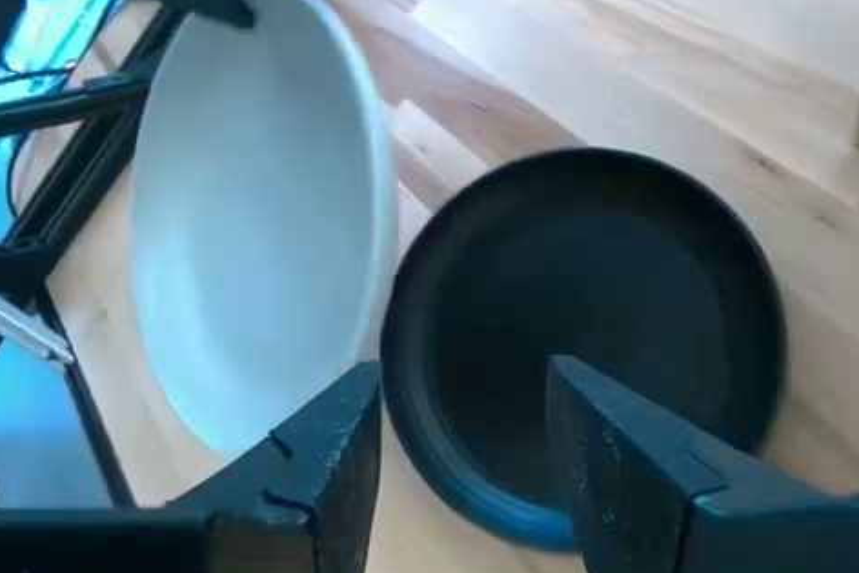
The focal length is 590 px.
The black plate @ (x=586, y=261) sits 12.1 in from the camera.
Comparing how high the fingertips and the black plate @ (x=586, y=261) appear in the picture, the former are lower.
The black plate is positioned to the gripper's right.
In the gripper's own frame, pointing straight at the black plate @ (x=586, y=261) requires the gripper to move down.
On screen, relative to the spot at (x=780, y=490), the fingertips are higher.
